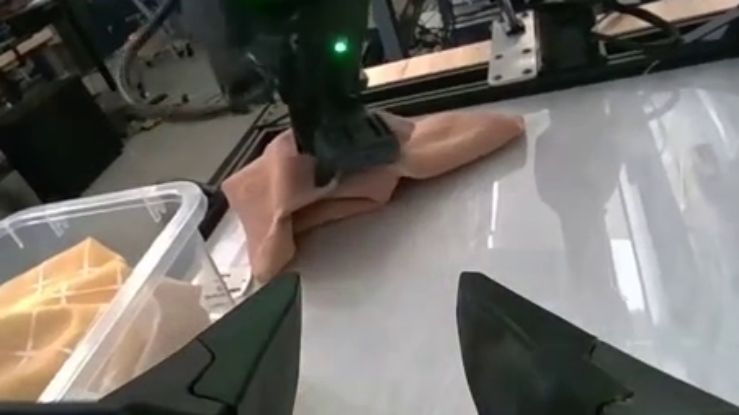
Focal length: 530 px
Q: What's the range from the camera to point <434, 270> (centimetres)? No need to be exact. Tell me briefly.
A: Point <434, 270> has a depth from the camera of 40 cm.
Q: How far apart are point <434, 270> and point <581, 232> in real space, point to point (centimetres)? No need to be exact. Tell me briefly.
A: Going straight from point <434, 270> to point <581, 232> covers 11 cm.
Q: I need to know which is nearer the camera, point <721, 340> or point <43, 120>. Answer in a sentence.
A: Between point <721, 340> and point <43, 120>, the one that comes first in depth is point <721, 340>.
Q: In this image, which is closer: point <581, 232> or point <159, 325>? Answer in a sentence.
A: Point <581, 232> and point <159, 325> differ in depth, and the closer of them is point <159, 325>.
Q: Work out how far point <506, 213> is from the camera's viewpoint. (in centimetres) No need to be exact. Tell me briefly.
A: Point <506, 213> sits 43 cm from the camera.
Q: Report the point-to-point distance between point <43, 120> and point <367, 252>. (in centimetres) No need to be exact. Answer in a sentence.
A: The direct distance between point <43, 120> and point <367, 252> works out to 320 cm.
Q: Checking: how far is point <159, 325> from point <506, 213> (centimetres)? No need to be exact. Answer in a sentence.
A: The actual distance between point <159, 325> and point <506, 213> is close to 28 cm.
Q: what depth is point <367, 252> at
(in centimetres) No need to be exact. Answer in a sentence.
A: The distance from the camera to point <367, 252> comes out to 44 cm.
